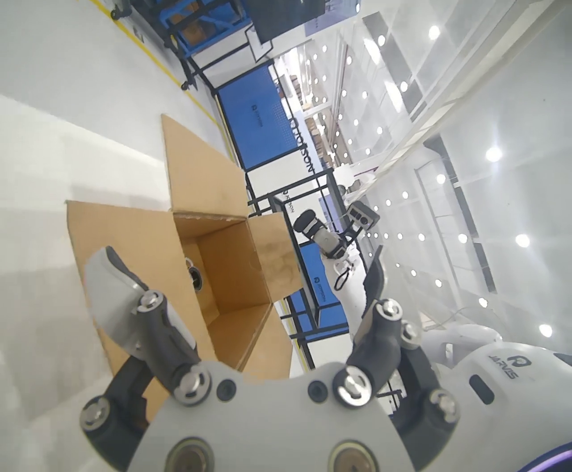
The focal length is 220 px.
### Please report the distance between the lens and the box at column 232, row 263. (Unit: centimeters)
About 56.1 centimeters

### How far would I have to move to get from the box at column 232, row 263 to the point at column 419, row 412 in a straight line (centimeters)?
About 52.3 centimeters

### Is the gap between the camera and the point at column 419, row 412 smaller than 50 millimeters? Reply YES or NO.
NO

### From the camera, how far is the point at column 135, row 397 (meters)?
About 0.074 meters

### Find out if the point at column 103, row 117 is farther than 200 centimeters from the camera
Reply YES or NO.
NO

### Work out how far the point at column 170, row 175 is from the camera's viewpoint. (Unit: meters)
About 0.254 meters

